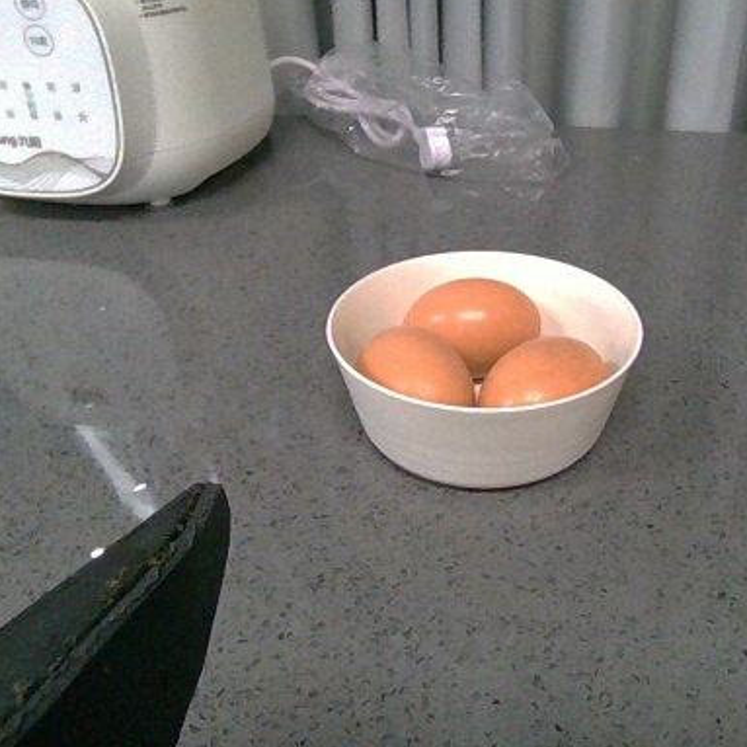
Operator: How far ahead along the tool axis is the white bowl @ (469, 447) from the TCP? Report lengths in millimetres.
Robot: 131
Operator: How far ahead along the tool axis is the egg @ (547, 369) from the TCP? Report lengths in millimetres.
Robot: 153
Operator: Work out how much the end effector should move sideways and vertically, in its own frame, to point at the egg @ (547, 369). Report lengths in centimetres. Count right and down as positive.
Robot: [1.9, 7.6]
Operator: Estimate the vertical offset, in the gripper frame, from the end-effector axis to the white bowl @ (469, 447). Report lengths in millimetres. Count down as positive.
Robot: 94
